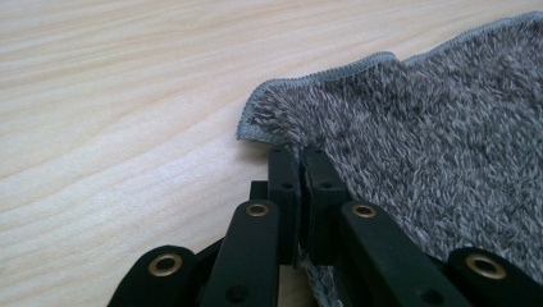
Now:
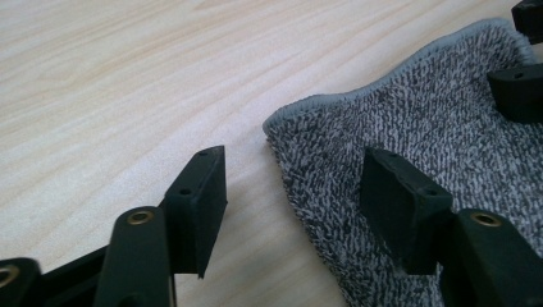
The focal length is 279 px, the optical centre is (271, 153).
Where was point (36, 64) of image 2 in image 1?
[164, 11]
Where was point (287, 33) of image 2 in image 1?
[373, 20]
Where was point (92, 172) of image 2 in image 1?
[211, 96]
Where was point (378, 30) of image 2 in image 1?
[449, 28]
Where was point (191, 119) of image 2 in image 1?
[294, 70]
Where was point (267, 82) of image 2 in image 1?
[357, 53]
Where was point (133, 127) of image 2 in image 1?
[246, 68]
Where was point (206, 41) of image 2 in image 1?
[306, 15]
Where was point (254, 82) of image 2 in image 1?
[346, 51]
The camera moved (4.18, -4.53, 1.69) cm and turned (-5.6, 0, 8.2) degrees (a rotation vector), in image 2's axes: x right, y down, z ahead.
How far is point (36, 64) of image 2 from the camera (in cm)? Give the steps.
Match in image 1: (164, 11)
Lens distortion: small
Without the rotation = (164, 11) rotated by (5.6, 0, -8.2) degrees = (136, -7)
Shift in x = 136 - 36 = 100 px
Pixels from centre = 136 - 271 = -135 px
Depth = (focal length * move right - pixels from centre * move ahead) / shift = (279 * 4.18 - (-135) * 1.69) / 100 = (1166.22 - (-228.15)) / 100 = 1394.37 / 100 = 13.9 cm
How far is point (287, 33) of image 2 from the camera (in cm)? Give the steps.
Match in image 1: (373, 20)
Lens distortion: small
Without the rotation = (373, 20) rotated by (5.6, 0, -8.2) degrees = (356, -29)
Shift in x = 356 - 287 = 69 px
Pixels from centre = 356 - 271 = 85 px
Depth = (focal length * move right - pixels from centre * move ahead) / shift = (279 * 4.18 - 85 * 1.69) / 69 = (1166.22 - 143.65) / 69 = 1022.57 / 69 = 14.8 cm
